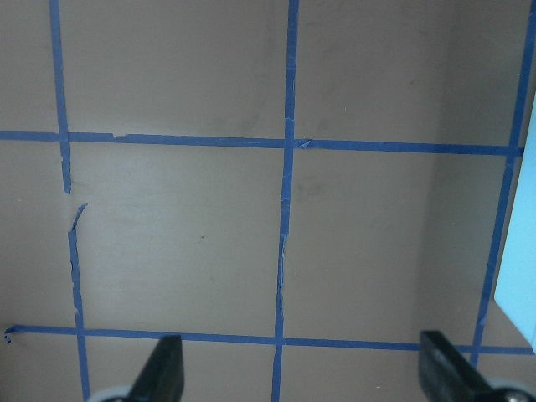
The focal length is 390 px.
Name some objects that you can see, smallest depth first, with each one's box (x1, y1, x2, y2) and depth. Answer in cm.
1. blue tape: [49, 0, 71, 193], 39.9 cm
2. blue tape: [471, 0, 536, 367], 40.0 cm
3. blue tape: [271, 0, 299, 402], 40.7 cm
4. blue tape: [295, 139, 523, 156], 41.6 cm
5. blue tape: [70, 132, 284, 148], 42.7 cm
6. blue tape: [0, 131, 59, 142], 43.0 cm

